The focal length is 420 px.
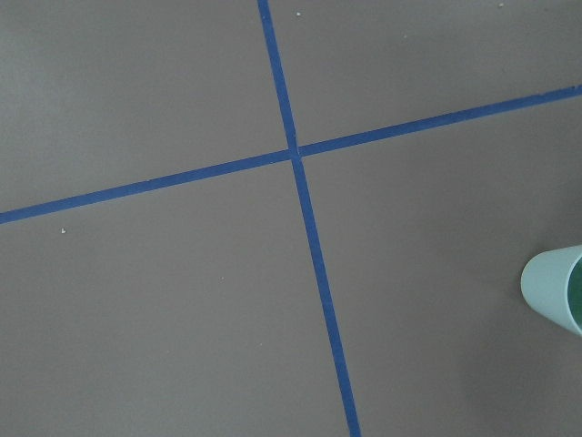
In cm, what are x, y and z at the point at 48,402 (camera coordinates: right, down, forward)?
(-21.9, 16.4, 37.9)

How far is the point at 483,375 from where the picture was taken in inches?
14.74

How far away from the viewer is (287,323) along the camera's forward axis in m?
0.380

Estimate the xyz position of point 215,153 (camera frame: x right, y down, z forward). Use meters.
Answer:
(-0.069, -0.062, 0.389)

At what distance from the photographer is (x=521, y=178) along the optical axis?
1.259 ft

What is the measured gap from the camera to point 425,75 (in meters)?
0.390

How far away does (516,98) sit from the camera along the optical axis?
1.272 ft

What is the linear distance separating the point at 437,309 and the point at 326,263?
108mm

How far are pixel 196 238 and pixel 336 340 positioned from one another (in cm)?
15.6

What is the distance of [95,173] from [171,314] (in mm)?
147

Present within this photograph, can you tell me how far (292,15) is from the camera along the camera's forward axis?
39.5 centimetres

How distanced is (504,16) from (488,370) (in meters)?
0.323

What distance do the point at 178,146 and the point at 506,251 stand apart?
312mm

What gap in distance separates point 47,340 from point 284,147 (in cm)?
27.7

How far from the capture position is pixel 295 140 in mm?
389

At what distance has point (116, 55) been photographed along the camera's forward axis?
39.6 cm

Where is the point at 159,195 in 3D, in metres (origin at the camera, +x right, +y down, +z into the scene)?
(-0.121, -0.024, 0.388)

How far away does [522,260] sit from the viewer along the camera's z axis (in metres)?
0.380
